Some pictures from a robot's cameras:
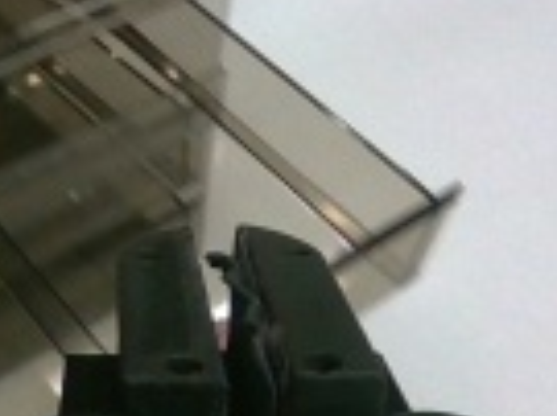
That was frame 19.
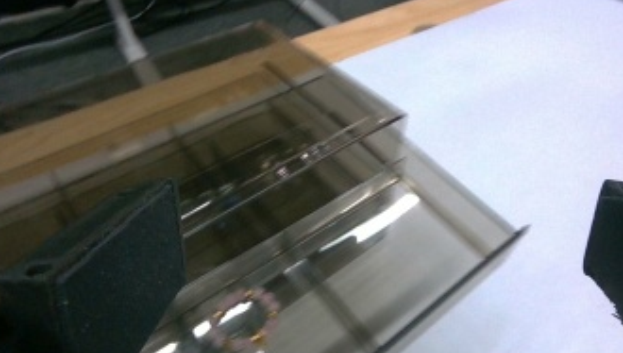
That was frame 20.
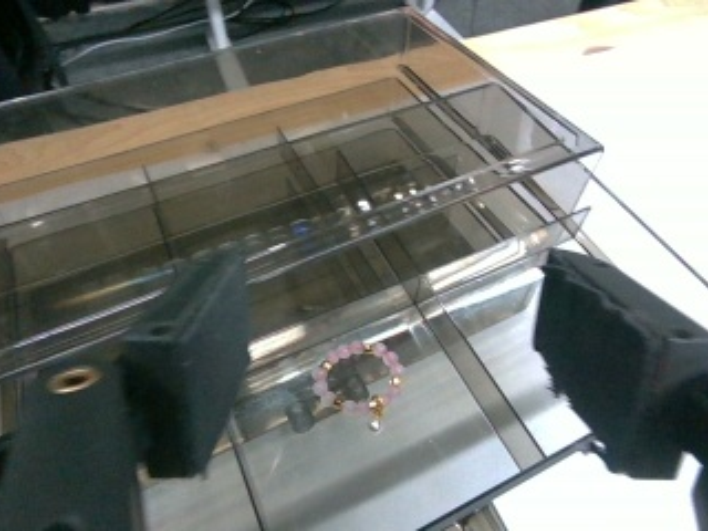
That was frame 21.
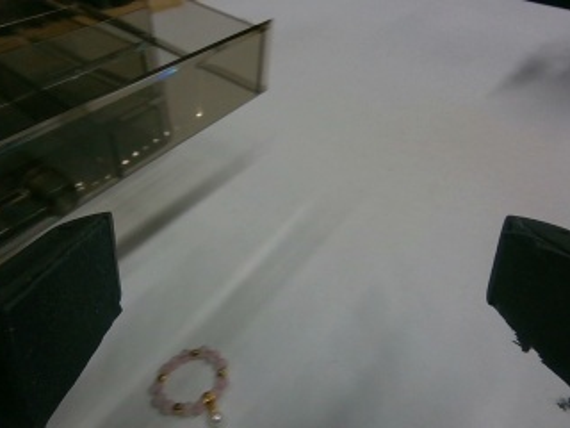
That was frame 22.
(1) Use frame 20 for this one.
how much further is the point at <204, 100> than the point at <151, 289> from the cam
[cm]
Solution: Approximately 20.3 cm
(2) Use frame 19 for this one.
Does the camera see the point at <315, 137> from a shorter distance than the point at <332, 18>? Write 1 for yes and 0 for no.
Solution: 1
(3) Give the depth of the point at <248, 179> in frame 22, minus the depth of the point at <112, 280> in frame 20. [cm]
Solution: 16.2 cm
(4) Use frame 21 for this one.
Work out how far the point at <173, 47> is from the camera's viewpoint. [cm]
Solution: Approximately 147.6 cm
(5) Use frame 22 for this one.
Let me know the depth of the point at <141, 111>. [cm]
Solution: Approximately 11.5 cm
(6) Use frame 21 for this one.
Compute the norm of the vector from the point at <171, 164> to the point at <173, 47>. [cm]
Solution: Approximately 145.9 cm
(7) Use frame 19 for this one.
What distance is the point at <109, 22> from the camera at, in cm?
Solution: Approximately 20.1 cm
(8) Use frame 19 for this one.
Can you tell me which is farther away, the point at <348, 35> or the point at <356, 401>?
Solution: The point at <348, 35>
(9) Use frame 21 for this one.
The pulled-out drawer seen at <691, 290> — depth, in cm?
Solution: Approximately 26.0 cm
